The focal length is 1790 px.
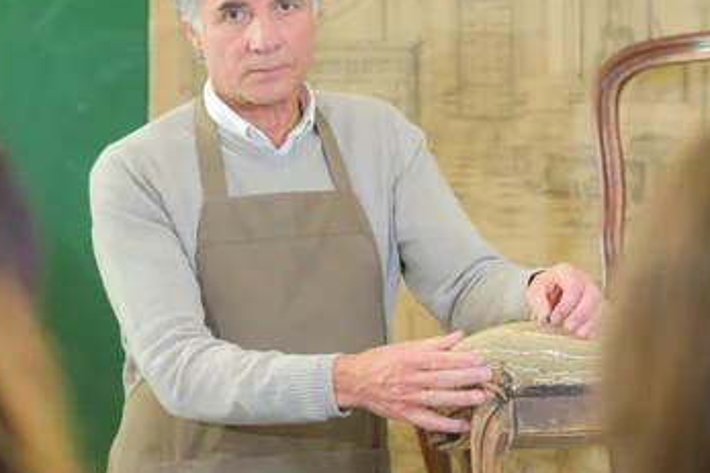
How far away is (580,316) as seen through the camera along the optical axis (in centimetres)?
273

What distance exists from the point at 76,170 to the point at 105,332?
1.33 ft

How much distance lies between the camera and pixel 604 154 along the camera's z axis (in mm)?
3820

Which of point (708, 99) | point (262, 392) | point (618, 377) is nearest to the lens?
point (618, 377)

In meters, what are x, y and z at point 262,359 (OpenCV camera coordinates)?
(-0.14, 0.18, 2.63)

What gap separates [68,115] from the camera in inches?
174

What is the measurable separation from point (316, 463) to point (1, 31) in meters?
1.98

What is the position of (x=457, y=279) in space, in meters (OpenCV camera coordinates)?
(0.17, 0.07, 3.01)

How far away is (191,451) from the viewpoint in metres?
2.82

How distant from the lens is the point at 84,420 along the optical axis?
4.45 meters

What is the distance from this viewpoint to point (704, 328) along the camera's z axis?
0.95 metres

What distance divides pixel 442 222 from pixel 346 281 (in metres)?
0.22

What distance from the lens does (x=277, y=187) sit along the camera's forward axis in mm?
2930

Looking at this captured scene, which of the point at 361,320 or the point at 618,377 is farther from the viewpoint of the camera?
the point at 361,320

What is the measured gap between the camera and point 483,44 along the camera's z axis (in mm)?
4272

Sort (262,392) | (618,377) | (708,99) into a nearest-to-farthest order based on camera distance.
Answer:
(618,377) < (262,392) < (708,99)

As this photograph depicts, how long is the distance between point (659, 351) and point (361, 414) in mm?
1944

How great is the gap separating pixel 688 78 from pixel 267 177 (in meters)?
1.59

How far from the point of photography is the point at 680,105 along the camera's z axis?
421 centimetres

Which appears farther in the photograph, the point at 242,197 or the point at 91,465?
the point at 91,465

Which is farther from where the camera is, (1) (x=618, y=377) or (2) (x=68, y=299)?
(2) (x=68, y=299)

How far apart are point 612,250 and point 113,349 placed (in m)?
1.32

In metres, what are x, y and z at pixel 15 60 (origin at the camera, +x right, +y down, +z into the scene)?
(-0.84, -0.43, 4.42)
